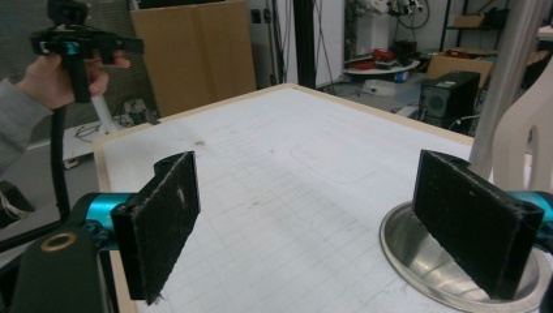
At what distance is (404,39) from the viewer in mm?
3236

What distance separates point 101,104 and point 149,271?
238.9 cm

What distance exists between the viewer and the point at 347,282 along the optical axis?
10.52 inches

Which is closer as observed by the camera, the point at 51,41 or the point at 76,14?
the point at 51,41

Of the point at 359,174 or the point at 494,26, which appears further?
the point at 494,26

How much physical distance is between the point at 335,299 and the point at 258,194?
7.09 inches

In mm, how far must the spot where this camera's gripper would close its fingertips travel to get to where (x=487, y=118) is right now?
188

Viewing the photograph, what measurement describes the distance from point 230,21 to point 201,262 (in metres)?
1.940

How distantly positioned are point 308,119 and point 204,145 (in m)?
0.226

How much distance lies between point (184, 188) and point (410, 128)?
1.717ft

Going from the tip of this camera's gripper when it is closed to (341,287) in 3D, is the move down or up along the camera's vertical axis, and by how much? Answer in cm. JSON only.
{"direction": "down", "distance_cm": 11.6}

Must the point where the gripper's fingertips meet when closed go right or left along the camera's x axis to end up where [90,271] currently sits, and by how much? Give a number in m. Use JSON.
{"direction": "left", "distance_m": 0.040}

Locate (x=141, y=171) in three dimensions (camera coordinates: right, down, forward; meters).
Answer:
(-0.235, 0.027, 0.493)

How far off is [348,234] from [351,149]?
197 millimetres

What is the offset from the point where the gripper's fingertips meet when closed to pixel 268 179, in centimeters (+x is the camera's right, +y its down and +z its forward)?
(-2.2, 2.9, 31.7)

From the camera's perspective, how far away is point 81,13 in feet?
1.424

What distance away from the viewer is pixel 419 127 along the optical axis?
53.2 centimetres

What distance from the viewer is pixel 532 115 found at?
0.520 feet

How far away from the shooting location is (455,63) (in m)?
2.286

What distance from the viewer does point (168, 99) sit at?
6.539ft

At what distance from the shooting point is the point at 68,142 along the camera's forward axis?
6.683 ft

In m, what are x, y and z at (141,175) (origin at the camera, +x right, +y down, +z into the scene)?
(-0.230, 0.033, 0.481)

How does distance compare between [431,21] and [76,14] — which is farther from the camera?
[431,21]

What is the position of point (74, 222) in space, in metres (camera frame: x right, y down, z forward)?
(-0.050, 0.016, 0.070)

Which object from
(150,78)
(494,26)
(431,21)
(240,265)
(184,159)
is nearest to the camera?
(184,159)

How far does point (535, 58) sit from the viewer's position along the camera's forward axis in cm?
209.6

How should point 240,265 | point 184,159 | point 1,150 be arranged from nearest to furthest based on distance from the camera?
point 184,159 → point 240,265 → point 1,150
